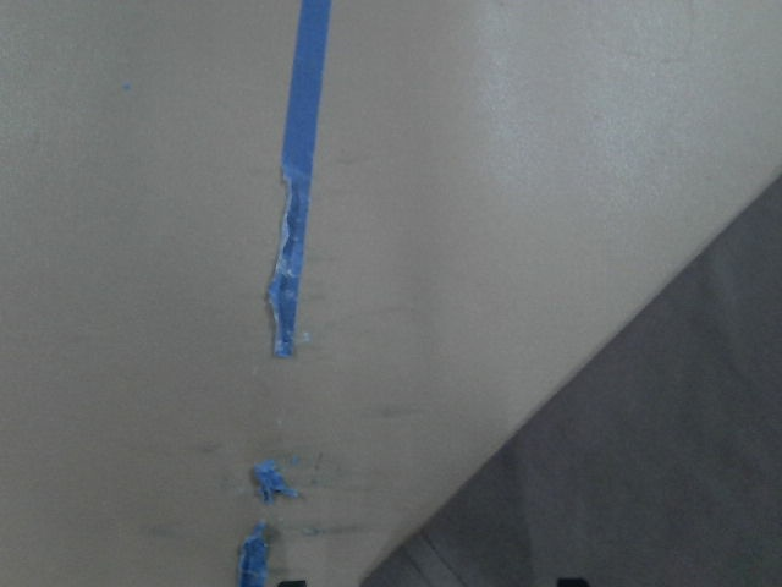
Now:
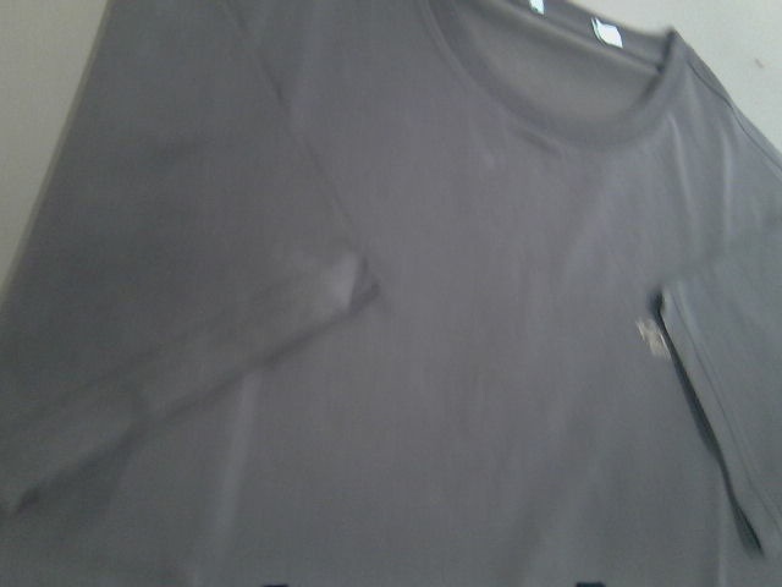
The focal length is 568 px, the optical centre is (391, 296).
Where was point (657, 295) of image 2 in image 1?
out of view
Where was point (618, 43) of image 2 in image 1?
out of view
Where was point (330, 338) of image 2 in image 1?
out of view
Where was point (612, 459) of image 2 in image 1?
out of view
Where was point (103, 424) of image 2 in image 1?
out of view
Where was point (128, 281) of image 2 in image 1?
out of view
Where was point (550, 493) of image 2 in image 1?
out of view
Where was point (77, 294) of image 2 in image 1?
out of view
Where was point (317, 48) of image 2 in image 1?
out of view
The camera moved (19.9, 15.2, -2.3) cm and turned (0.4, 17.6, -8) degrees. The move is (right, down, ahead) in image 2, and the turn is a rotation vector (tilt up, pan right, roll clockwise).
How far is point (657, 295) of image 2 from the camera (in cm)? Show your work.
In image 1: out of view, so can't triangulate
Depth by eye ≈ 34.6 cm
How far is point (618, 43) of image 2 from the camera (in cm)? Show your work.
In image 1: out of view, so can't triangulate
Depth by eye ≈ 36.6 cm
